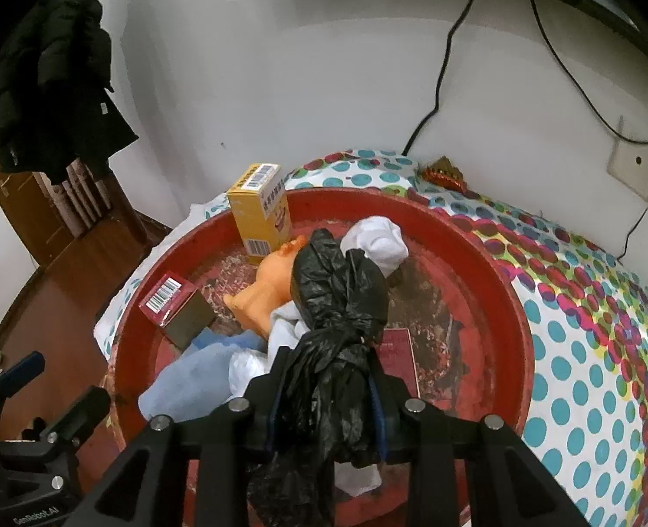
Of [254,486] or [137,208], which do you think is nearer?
[254,486]

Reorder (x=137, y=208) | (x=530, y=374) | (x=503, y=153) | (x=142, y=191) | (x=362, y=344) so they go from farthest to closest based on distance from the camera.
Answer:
1. (x=137, y=208)
2. (x=142, y=191)
3. (x=503, y=153)
4. (x=530, y=374)
5. (x=362, y=344)

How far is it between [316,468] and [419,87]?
1.291 ft

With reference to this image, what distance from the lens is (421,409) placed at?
67 millimetres

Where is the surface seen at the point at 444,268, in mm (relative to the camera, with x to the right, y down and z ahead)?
(115, 3, 236)

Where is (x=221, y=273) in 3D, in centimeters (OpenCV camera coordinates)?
(-10.5, 0.9, 25.9)

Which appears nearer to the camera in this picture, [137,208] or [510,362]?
[510,362]

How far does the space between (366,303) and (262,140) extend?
50.6 centimetres

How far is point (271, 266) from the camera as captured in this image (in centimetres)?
19.2

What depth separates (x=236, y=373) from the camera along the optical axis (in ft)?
0.495

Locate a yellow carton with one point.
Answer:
[261, 213]

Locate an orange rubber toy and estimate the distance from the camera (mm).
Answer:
(261,296), 178 mm

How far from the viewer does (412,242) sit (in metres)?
0.261

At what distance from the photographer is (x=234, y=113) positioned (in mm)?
491

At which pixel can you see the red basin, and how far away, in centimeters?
(518, 313), 15.3 centimeters

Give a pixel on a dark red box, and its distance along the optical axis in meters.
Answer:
(176, 309), 0.176 meters

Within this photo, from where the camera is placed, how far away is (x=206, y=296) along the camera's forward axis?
0.240 meters

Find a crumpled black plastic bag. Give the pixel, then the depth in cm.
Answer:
(336,296), 10.9 cm

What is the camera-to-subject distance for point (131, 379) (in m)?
0.159

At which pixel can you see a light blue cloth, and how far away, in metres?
(191, 381), 0.139 metres

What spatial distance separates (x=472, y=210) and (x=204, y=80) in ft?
1.965

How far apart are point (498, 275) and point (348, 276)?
0.468 ft

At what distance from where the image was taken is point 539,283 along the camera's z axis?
21.1 centimetres
